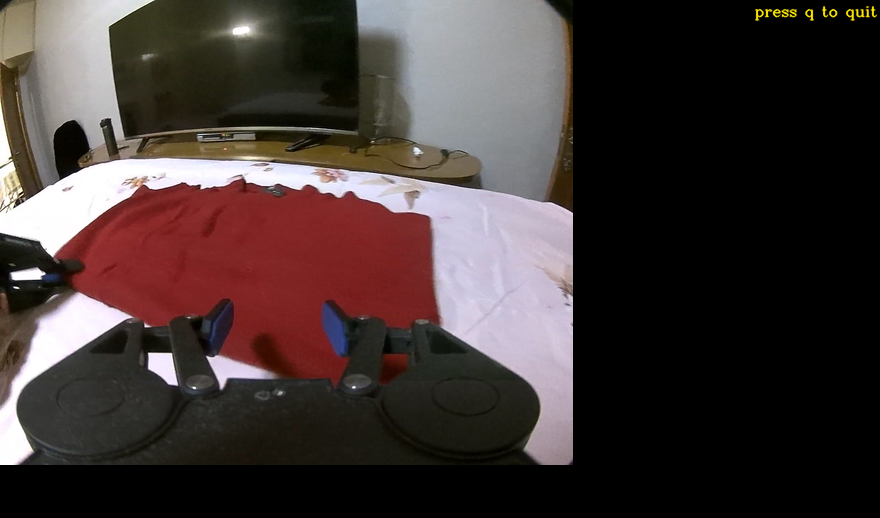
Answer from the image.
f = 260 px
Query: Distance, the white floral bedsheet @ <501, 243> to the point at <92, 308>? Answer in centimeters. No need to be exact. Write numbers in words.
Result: fifty-three centimetres
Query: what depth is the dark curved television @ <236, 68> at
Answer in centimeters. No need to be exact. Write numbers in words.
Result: eighty-five centimetres
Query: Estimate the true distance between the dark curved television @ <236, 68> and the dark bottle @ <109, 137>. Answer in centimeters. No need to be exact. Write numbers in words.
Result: seventy-nine centimetres
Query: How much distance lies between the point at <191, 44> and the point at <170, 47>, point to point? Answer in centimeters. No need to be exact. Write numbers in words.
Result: twelve centimetres
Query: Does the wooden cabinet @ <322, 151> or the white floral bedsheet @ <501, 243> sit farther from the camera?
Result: the wooden cabinet
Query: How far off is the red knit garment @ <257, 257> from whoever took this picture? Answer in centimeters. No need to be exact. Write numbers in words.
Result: twenty-seven centimetres
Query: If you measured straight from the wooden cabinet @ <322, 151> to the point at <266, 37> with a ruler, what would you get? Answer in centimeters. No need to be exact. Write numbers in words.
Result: forty-eight centimetres
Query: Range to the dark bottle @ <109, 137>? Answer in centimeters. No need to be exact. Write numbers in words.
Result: one hundred thirteen centimetres
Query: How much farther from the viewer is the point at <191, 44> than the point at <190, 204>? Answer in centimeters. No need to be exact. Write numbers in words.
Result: forty-five centimetres
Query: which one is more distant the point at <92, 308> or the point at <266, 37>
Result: the point at <266, 37>
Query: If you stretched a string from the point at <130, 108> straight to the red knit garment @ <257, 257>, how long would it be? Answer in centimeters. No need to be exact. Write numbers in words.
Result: one hundred thirty-five centimetres
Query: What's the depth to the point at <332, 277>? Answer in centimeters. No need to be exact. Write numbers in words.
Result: twenty-four centimetres
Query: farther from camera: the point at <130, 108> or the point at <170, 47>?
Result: the point at <130, 108>
